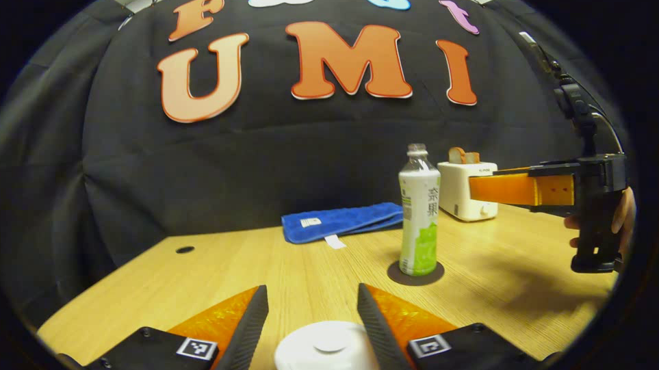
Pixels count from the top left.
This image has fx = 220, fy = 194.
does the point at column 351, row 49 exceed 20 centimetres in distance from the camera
yes
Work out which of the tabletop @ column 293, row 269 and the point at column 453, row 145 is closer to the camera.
the tabletop @ column 293, row 269
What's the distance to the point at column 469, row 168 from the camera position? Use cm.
roughly 45.9 centimetres
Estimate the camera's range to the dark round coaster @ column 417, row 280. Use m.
roughly 0.284 metres
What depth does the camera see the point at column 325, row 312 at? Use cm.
roughly 24.0 centimetres
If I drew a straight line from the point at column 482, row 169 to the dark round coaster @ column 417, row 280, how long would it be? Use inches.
roughly 14.4 inches
